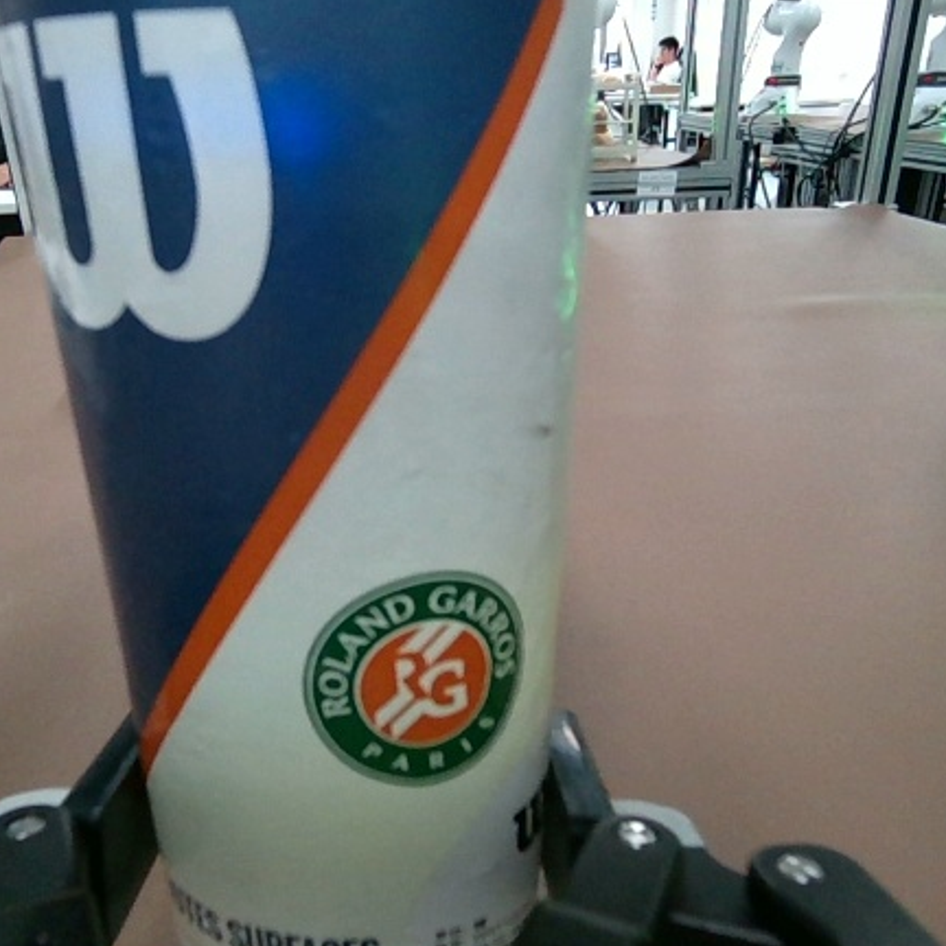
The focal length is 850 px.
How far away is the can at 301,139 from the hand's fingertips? Approximately 12.5 centimetres.
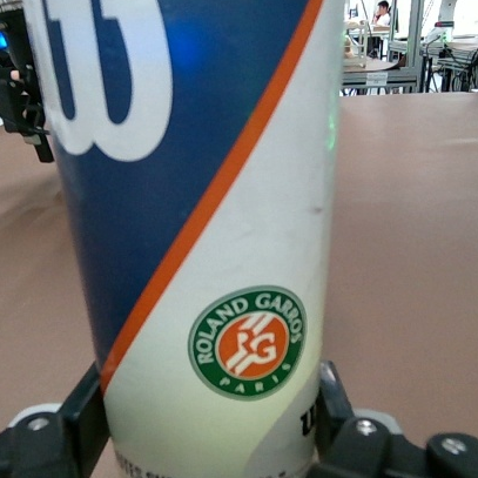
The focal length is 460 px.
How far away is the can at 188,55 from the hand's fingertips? Approximately 12.7 centimetres.
